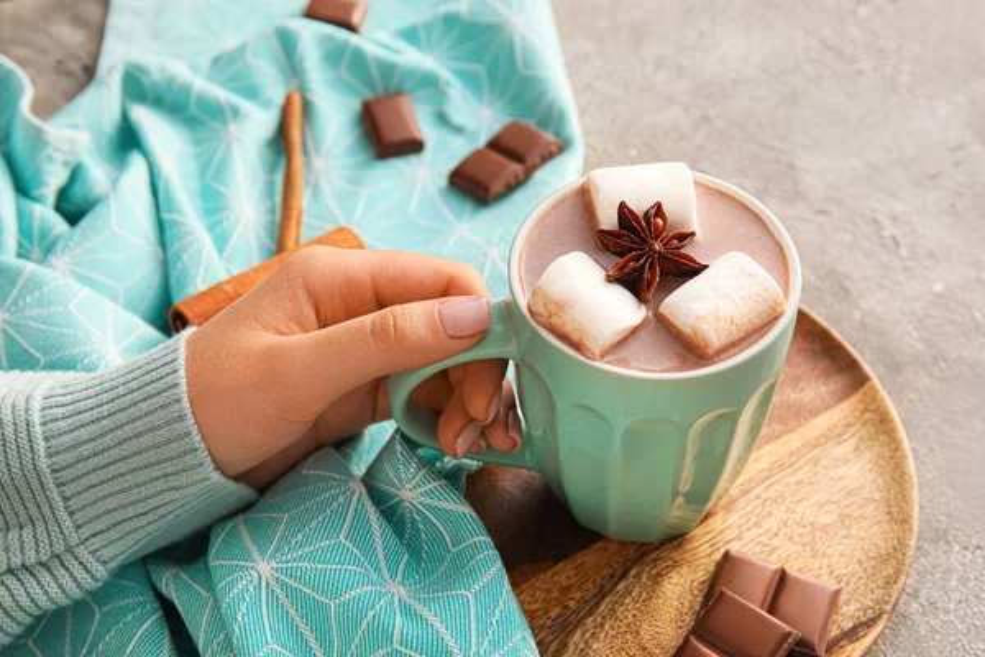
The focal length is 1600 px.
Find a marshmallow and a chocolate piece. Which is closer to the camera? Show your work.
Marshmallow: at (723, 304), depth ≈ 43.2 cm
Chocolate piece: at (486, 174), depth ≈ 65.7 cm
Comparison: 43.2 < 65.7
Answer: marshmallow
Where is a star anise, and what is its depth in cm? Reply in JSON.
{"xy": [647, 250], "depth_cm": 44.7}
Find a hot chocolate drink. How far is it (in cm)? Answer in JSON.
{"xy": [705, 248], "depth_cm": 46.3}
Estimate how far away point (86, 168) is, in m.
0.65
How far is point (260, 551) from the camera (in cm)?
50.4
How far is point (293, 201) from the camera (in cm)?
64.9
